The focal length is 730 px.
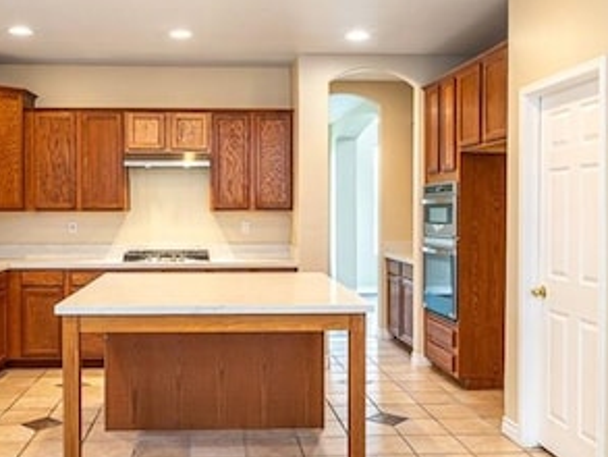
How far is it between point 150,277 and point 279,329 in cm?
146

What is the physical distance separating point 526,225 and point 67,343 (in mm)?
2573

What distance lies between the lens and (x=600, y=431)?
350 centimetres

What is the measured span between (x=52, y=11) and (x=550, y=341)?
12.2ft

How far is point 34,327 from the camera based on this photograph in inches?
231

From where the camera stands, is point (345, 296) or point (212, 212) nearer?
point (345, 296)

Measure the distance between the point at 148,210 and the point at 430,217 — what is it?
2.57m

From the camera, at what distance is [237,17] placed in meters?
4.96

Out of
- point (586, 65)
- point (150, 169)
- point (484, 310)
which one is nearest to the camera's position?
point (586, 65)

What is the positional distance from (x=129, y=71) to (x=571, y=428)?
4.71m

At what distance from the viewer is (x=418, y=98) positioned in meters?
6.42

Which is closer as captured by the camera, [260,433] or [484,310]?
[260,433]

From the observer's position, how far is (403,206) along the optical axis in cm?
756

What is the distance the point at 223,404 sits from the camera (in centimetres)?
428

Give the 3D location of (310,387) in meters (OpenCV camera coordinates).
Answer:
(0.03, 0.93, 4.34)

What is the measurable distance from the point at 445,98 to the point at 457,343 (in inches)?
73.6

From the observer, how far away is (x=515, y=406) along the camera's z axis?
4.38 m

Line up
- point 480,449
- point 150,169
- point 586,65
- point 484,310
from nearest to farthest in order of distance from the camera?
point 586,65
point 480,449
point 484,310
point 150,169

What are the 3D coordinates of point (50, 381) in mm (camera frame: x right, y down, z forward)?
(-1980, 1188, 5562)

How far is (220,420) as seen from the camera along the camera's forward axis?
4.28 metres

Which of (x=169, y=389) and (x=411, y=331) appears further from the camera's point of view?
(x=411, y=331)

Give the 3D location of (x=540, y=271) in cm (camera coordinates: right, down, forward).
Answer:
(130, 23, 417)

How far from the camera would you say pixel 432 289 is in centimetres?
611
